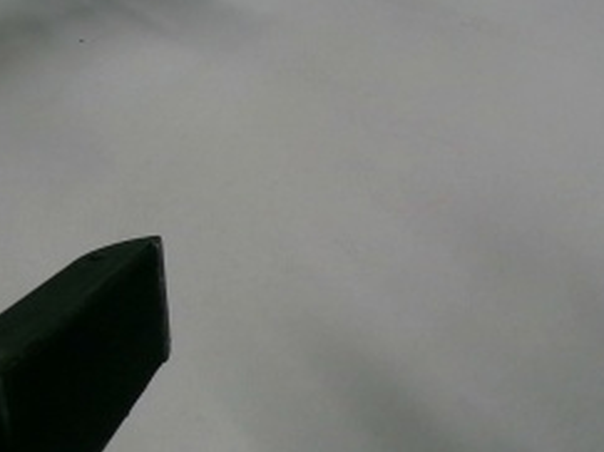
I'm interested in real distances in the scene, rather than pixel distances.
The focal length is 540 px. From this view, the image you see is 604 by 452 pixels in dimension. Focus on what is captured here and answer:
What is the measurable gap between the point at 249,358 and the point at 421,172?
9.4cm

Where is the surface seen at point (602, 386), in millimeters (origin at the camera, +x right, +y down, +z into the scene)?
(82, 44, 139)

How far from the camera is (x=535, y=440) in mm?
137

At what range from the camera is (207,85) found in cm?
29.6

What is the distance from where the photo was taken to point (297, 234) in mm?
210

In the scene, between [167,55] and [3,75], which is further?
[3,75]

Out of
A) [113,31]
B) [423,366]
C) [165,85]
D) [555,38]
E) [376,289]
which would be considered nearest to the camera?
[423,366]

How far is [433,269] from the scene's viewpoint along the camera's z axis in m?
0.179

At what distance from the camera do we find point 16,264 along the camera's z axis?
10.09 inches

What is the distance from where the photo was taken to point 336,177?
8.69 inches

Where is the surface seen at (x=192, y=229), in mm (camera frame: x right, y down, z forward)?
(-45, 1, 231)

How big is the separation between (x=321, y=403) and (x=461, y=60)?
16.3cm

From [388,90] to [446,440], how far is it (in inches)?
6.12

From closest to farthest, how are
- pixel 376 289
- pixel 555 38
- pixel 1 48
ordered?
pixel 376 289 → pixel 555 38 → pixel 1 48

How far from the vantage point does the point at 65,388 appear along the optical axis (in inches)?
2.75

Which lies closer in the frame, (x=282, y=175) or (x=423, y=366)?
(x=423, y=366)

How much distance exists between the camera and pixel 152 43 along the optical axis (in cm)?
34.5

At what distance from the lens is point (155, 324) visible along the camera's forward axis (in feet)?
0.296

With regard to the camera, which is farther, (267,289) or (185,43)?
(185,43)

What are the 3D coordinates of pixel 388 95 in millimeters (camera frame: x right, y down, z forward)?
(40, -59, 241)

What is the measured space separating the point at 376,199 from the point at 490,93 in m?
0.070

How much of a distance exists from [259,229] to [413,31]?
0.132 meters

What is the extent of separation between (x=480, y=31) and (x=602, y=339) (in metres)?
0.162
